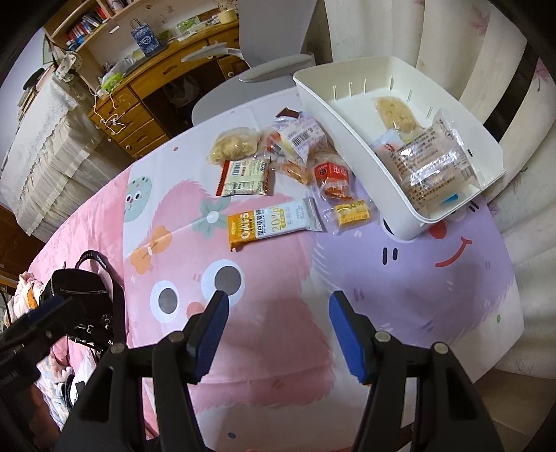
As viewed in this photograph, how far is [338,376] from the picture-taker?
21.5 cm

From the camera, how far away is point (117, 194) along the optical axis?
0.59 m

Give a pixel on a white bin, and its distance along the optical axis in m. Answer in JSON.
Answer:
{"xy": [351, 114], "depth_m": 0.331}

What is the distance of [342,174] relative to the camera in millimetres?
268

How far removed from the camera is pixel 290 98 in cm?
38.1

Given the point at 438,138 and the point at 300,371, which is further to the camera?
the point at 300,371

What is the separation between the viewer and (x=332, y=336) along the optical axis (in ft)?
0.76

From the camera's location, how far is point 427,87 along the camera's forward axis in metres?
0.25

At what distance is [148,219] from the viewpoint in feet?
1.17

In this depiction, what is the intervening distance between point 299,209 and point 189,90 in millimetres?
1505

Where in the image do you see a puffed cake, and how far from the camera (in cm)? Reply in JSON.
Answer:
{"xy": [394, 113], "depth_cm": 28.2}

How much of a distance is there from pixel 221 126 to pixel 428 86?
43.0cm

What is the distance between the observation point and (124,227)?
0.37 meters

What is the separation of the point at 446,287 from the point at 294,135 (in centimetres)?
29.2

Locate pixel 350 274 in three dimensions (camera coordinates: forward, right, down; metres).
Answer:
(0.252, 0.089, 0.044)

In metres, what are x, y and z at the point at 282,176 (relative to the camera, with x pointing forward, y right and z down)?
(0.317, 0.006, -0.096)

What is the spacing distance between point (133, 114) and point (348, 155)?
1311mm

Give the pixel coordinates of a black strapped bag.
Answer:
(80, 295)

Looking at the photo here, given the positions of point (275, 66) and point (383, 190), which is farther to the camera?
point (275, 66)

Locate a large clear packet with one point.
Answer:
(431, 167)

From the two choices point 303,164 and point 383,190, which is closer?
point 383,190

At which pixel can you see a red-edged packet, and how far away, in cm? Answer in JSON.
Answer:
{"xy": [243, 177], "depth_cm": 31.5}
